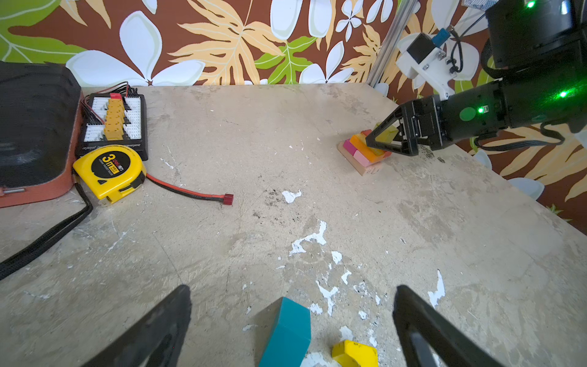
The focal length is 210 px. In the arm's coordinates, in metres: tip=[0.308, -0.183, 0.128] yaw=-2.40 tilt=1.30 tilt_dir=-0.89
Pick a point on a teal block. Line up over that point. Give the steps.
Teal block: at (286, 330)
Spot straight below the gripper: (258, 355)
Gap right in the image ≈ 0.017 m
Gap up in the image ≈ 0.011 m
Image right, in the arm's axes = (cos(yaw), sin(yaw)) = (cos(-2.40), sin(-2.40)) = (-0.737, -0.675)
Image up, in the arm's axes = (-sin(yaw), cos(yaw)) = (0.675, -0.737)
Move = gap right * image right + gap up * image up = 0.017 * (-0.737, -0.675) + 0.011 * (0.675, -0.737) = (-0.005, -0.020) m
Goal = tip + move = (0.308, -0.183) + (-0.005, -0.020) = (0.303, -0.203) m
Length of the move = sqrt((-0.005)^2 + (-0.020)^2) = 0.021 m
Lined up to begin with (within 0.02 m)? 0.021 >= 0.02, so no
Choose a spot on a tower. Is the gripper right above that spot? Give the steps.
Tower: at (365, 152)
Spot straight below the gripper: (258, 355)
Gap right in the image ≈ 0.151 m
Gap up in the image ≈ 0.260 m
Image right, in the arm's axes = (cos(yaw), sin(yaw)) = (cos(-2.40), sin(-2.40)) = (-0.737, -0.675)
Image up, in the arm's axes = (-sin(yaw), cos(yaw)) = (0.675, -0.737)
Move = gap right * image right + gap up * image up = 0.151 * (-0.737, -0.675) + 0.260 * (0.675, -0.737) = (0.064, -0.294) m
Goal = tip + move = (0.308, -0.183) + (0.064, -0.294) = (0.372, -0.477) m
Length of the move = sqrt(0.064^2 + (-0.294)^2) = 0.301 m
Lined up (within 0.02 m)? 0.301 >= 0.02, so no
